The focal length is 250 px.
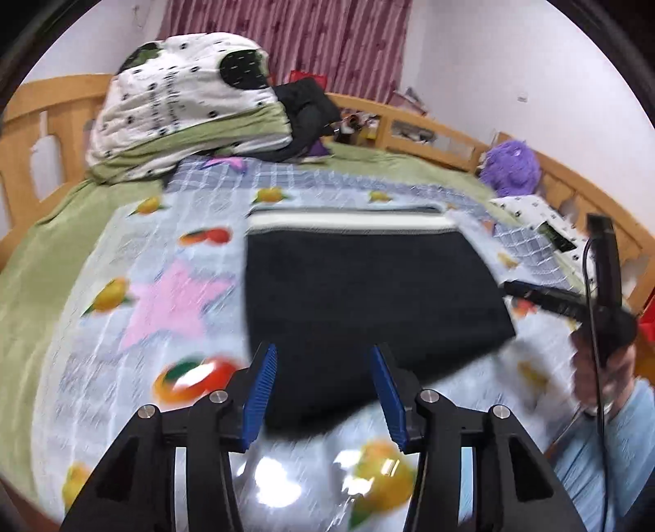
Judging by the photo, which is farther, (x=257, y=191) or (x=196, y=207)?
(x=257, y=191)

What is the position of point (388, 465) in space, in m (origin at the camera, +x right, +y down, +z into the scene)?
(0.051, 0.142, 0.155)

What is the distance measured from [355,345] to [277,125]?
644mm

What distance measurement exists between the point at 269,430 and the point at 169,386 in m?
0.09

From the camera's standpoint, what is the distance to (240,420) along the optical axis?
0.07 meters

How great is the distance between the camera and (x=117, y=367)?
16.6 centimetres

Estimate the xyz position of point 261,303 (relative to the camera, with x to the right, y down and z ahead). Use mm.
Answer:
(-62, 19, 248)

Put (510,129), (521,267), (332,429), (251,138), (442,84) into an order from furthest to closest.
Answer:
(442,84), (510,129), (251,138), (521,267), (332,429)

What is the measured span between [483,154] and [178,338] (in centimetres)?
171.1

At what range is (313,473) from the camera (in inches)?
5.72

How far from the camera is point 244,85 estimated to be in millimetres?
488

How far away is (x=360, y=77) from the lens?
1.84 meters

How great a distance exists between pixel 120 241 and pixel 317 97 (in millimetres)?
772

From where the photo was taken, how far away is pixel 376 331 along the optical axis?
0.23 metres

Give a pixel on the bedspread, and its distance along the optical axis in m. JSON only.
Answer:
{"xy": [172, 295], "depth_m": 0.252}

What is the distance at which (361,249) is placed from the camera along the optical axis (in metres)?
0.32

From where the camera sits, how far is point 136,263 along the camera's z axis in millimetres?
279

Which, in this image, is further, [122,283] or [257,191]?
[257,191]
